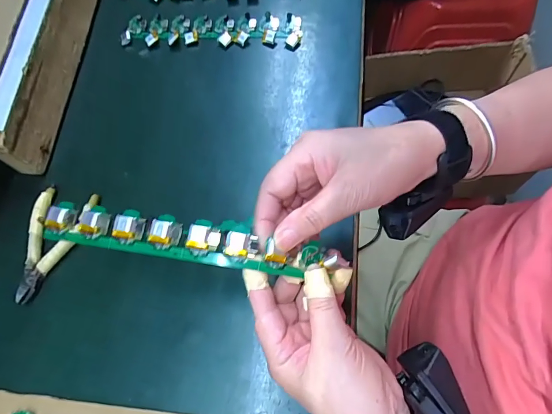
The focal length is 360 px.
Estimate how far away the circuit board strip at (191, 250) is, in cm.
26.6
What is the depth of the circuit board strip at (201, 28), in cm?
44.9
